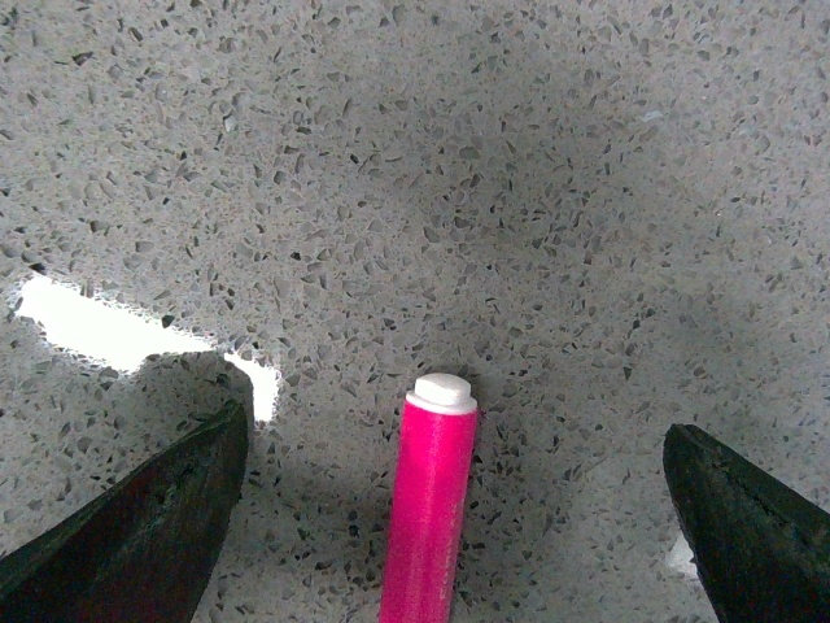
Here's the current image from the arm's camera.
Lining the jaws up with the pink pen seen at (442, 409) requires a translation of three millimetres left and six millimetres up.
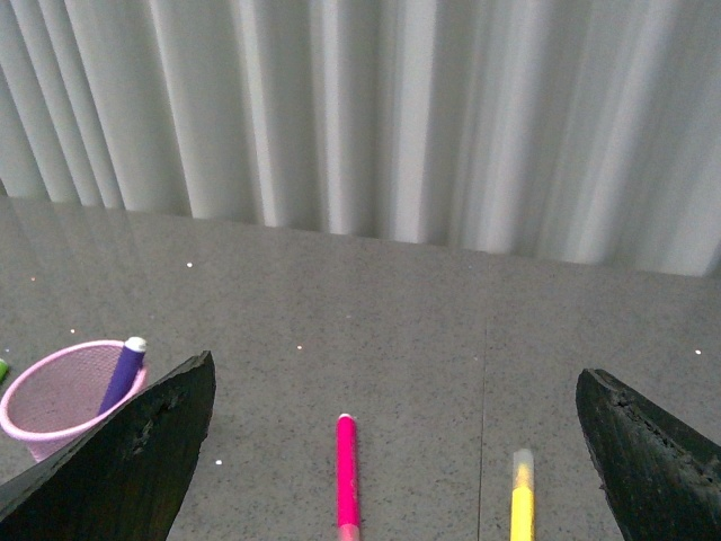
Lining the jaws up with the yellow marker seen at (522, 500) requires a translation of one hundred eight millimetres right and two hundred thirty millimetres down.
